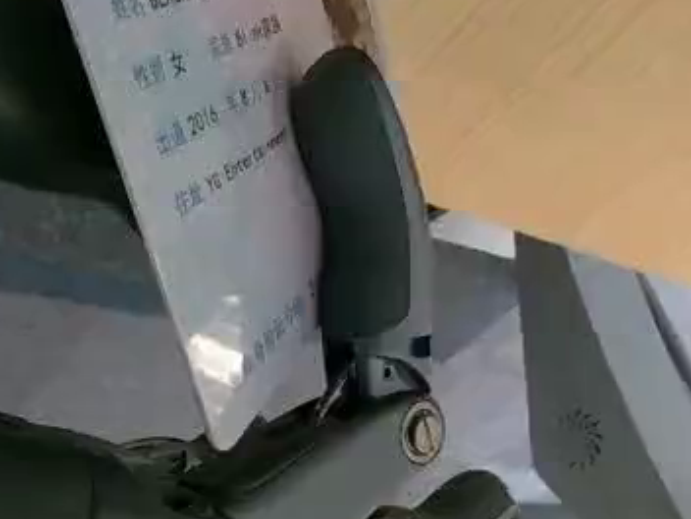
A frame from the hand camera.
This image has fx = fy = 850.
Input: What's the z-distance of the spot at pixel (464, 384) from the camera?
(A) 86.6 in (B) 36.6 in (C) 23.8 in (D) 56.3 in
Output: (A) 86.6 in
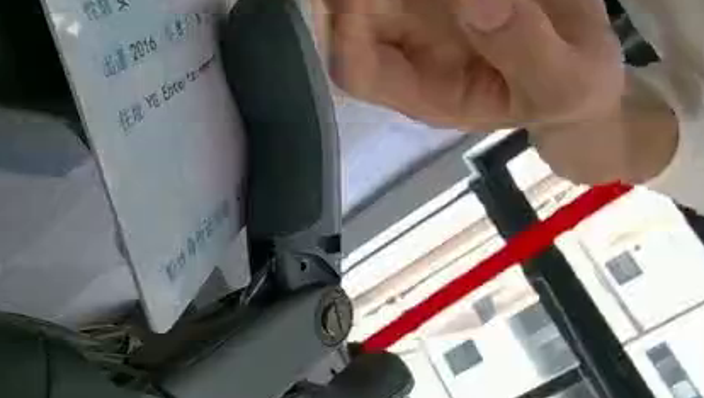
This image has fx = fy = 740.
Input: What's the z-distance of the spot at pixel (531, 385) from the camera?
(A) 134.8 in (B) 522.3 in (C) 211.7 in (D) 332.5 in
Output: (A) 134.8 in
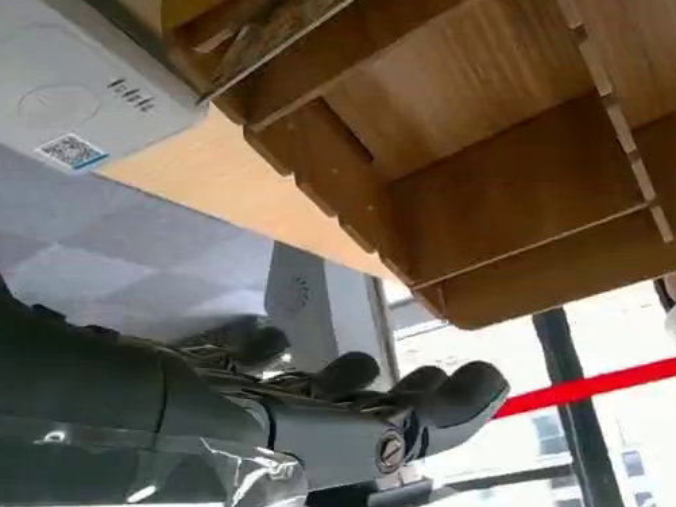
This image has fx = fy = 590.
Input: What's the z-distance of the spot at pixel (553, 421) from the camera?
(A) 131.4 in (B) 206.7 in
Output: (A) 131.4 in
